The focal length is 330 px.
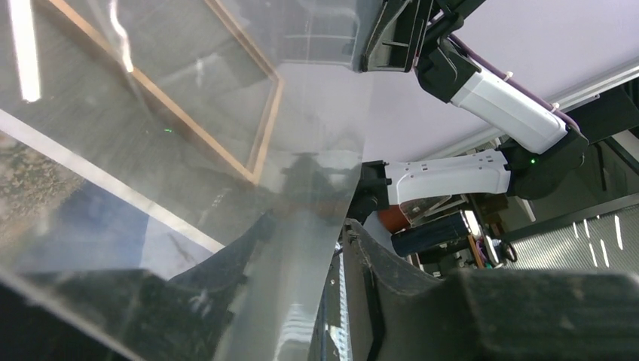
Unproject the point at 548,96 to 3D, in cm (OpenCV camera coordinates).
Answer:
(56.7, -21.0, 79.8)

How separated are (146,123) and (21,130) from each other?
12.3 cm

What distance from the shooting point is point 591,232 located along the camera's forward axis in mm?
3749

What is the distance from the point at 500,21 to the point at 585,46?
213 millimetres

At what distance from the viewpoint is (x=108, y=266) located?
0.268 m

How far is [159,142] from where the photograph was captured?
14.67 inches

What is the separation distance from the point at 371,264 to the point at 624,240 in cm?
487.7

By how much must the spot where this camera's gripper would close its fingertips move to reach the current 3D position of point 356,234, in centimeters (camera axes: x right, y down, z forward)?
(1.6, 0.0, -3.7)

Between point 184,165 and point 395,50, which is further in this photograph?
point 184,165

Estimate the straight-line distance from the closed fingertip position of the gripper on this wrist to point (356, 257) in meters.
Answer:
0.057

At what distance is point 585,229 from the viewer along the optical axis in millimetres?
3780

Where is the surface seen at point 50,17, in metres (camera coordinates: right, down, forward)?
(-0.269, -0.164, 0.323)

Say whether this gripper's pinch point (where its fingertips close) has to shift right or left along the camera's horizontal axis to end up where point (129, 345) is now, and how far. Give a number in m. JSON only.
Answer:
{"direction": "left", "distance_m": 0.017}

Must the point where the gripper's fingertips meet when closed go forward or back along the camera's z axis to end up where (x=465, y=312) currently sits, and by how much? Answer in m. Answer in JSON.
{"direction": "back", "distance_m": 0.115}

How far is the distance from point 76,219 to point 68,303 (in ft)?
0.952

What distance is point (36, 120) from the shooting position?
10.66 inches

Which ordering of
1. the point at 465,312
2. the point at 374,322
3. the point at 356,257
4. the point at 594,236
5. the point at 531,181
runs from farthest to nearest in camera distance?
the point at 594,236 → the point at 531,181 → the point at 356,257 → the point at 374,322 → the point at 465,312

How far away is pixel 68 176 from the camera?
0.272 metres

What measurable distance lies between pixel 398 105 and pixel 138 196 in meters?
0.658

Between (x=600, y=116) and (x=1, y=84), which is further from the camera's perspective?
(x=600, y=116)

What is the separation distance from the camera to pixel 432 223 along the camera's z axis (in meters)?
0.891

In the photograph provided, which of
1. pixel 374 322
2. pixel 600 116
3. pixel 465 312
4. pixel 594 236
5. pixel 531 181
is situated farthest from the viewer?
pixel 594 236

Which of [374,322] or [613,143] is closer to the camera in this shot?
[374,322]

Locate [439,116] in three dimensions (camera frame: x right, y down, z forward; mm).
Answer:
(309, -165, 835)

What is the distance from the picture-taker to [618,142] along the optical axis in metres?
3.507

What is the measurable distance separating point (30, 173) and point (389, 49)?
0.321 m

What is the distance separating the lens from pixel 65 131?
288 mm
